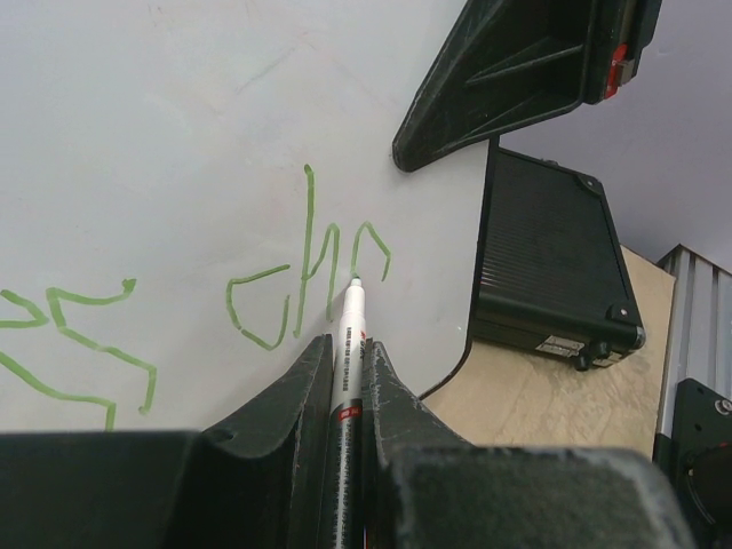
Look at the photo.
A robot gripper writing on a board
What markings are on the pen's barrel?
The pen's white barrel has small dark printing and a red band.
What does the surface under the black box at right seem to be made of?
It looks like light tan wood.
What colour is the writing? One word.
Green
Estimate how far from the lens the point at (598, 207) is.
44.2 cm
